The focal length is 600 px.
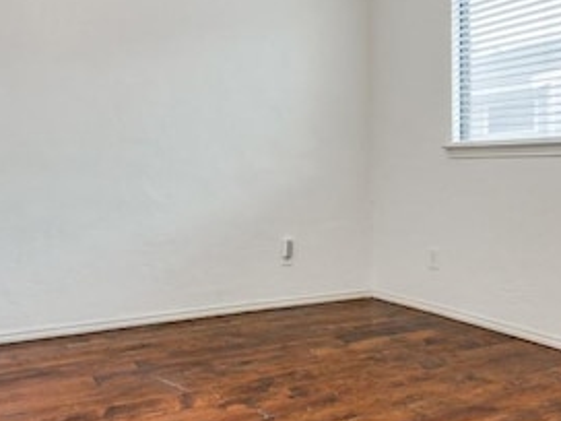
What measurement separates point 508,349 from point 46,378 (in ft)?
6.74

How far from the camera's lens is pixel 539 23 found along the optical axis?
2912 mm

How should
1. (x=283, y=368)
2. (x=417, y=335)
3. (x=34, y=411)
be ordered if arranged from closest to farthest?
(x=34, y=411) < (x=283, y=368) < (x=417, y=335)

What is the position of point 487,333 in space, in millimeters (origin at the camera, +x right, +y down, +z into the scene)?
(1092, 633, 3136)

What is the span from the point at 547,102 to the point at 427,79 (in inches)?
33.0

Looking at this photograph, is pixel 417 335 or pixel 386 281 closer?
pixel 417 335

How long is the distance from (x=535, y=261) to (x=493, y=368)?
2.20 feet

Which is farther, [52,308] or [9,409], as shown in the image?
[52,308]

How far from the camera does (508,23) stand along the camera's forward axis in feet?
10.1

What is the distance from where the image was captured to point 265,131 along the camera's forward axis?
371cm

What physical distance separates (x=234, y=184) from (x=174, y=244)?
0.50 m

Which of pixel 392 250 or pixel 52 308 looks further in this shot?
pixel 392 250

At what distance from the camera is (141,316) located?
11.1 feet

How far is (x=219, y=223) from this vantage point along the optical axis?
3.60 m

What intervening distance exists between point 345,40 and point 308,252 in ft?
4.76

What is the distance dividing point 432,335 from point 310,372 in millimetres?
853

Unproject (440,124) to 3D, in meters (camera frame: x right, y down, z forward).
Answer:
(0.96, -0.52, 3.50)

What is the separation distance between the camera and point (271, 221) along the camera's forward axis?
12.4 ft

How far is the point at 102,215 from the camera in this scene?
325cm

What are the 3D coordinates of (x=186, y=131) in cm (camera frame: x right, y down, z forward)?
(-54, -47, 345)

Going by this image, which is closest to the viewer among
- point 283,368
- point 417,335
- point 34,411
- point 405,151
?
point 34,411

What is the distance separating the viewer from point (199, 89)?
3.47 meters

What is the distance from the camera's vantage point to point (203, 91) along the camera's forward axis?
3486 mm
